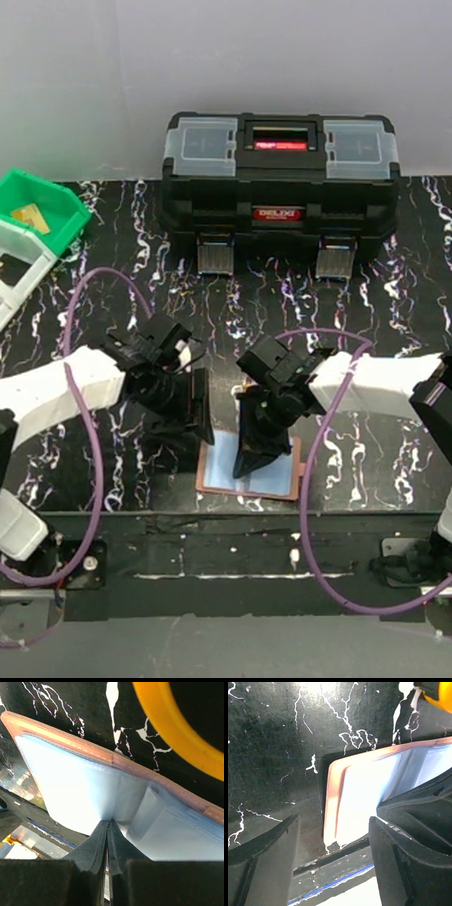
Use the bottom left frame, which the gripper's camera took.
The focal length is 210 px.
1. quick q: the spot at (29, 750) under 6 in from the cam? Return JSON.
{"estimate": true}
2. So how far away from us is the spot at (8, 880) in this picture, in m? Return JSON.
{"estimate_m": 0.031}
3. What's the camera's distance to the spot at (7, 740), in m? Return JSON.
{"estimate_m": 0.136}
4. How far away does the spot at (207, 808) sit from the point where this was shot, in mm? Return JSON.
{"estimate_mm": 80}
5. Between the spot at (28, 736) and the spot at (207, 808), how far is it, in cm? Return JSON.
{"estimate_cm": 8.7}
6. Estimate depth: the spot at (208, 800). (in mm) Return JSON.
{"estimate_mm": 84}
